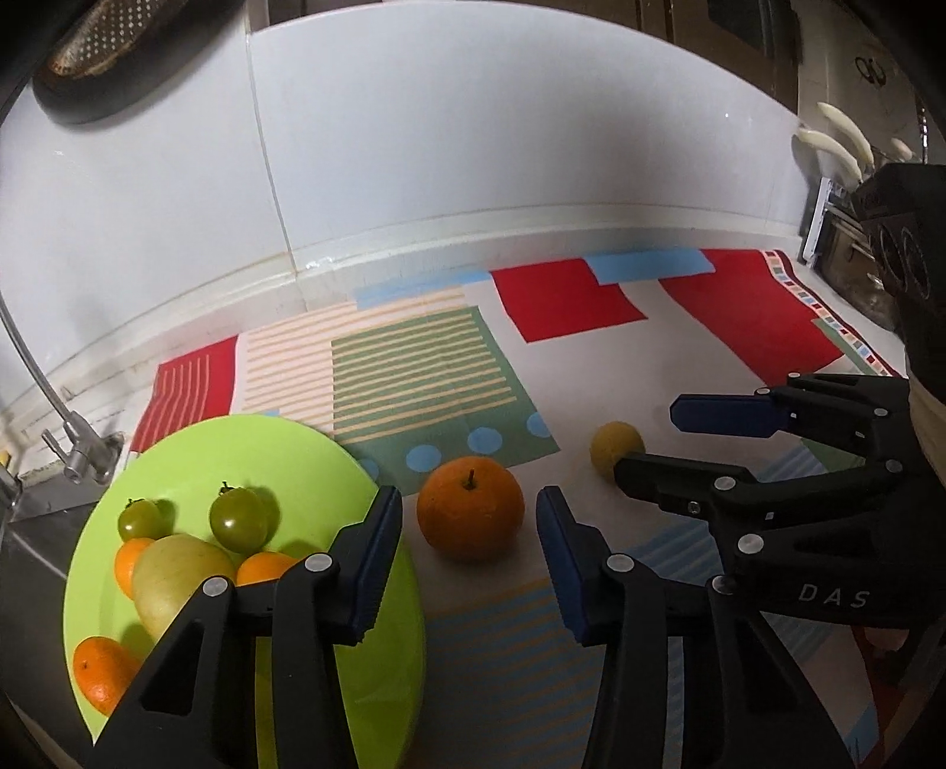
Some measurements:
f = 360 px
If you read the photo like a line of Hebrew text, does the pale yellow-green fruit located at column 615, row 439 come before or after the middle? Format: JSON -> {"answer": "before"}
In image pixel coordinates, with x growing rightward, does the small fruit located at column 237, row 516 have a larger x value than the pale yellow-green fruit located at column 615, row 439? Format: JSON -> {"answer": "no"}
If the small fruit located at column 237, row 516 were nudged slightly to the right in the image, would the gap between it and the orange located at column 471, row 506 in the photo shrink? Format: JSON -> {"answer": "yes"}
